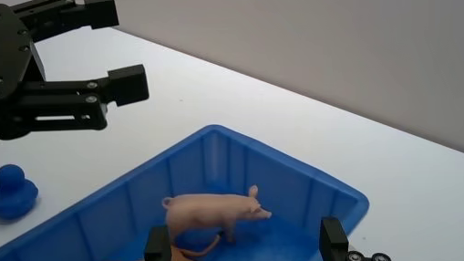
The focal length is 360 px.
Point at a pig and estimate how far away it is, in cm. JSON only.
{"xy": [190, 212], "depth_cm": 30.9}
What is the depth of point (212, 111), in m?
0.527
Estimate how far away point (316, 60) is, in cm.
53.5
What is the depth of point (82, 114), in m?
0.172
